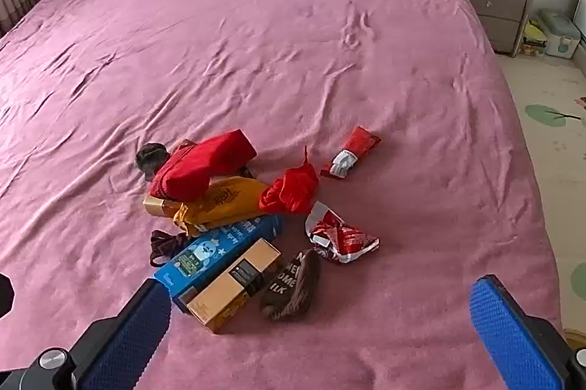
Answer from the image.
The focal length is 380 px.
Width-wise, the red-and-white wrapper seen at (341,243) comes in at 5.1 centimeters.
Between the red snack wrapper seen at (361,141) and the blue carton, the one that comes first in depth is the blue carton.
In the real world, the longest dimension of the red-and-white wrapper seen at (341,243) is about 8.5 centimeters.
Taking depth into account, the red-and-white wrapper seen at (341,243) and the blue carton seen at (212,251) are 15.8 centimeters apart.
